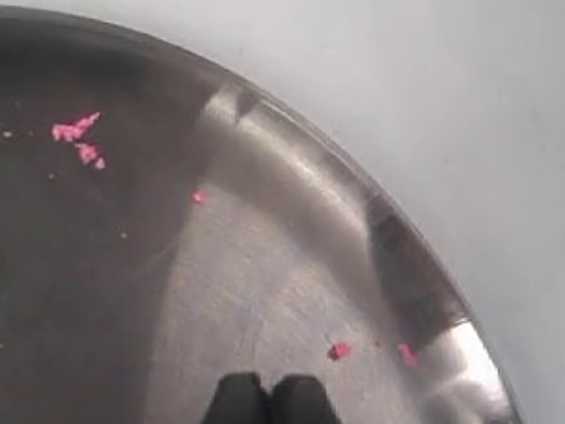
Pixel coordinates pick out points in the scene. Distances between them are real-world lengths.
Can you estimate how far the spot at pixel (358, 96) is from the spot at pixel (414, 253)? -> Looks like 6.5 cm.
Say the depth of the spot at pixel (358, 96). -> Maybe 30.9 cm.
If I'm looking through this camera, how far away is the spot at pixel (196, 292)? -> 23.0 cm, roughly.
Guess how far the spot at pixel (411, 208) is from the lens. -> The spot at pixel (411, 208) sits about 30.1 cm away.
Check: the spot at pixel (125, 154) nearer than 10 cm to camera? Return a boolean. -> false
